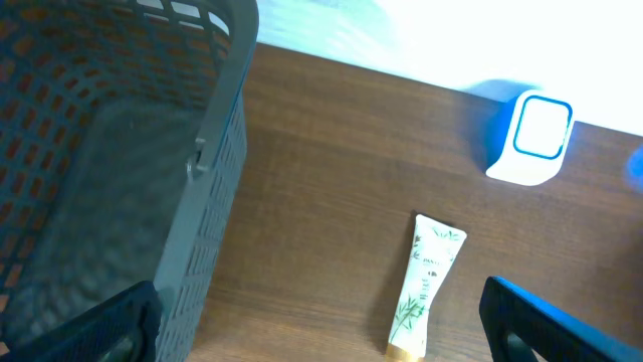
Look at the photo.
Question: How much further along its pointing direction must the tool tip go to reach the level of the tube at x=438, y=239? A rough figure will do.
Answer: Around 0.33 metres forward.

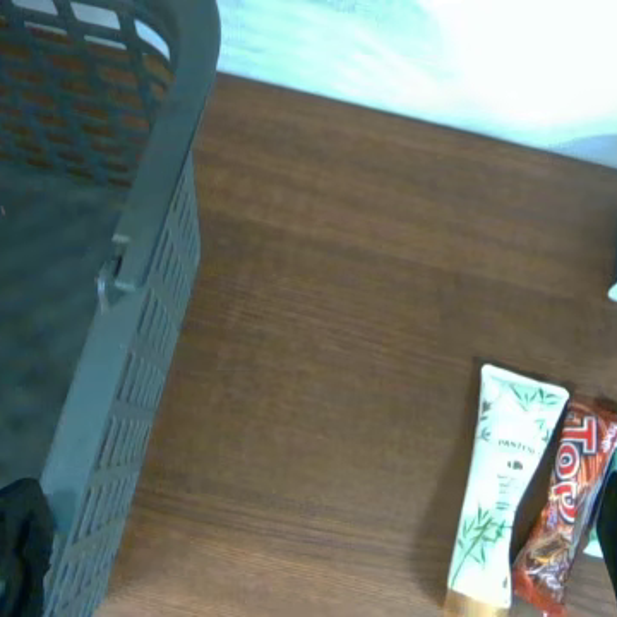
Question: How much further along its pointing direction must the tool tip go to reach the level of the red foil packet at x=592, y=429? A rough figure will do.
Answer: Around 0.31 metres forward.

